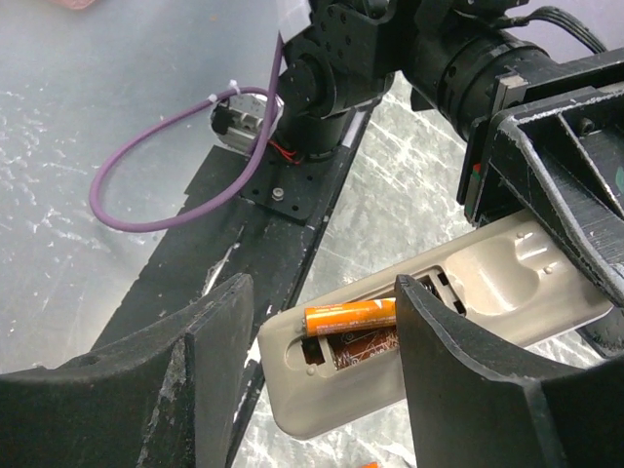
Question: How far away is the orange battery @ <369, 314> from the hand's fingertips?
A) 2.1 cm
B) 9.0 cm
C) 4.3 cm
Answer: A

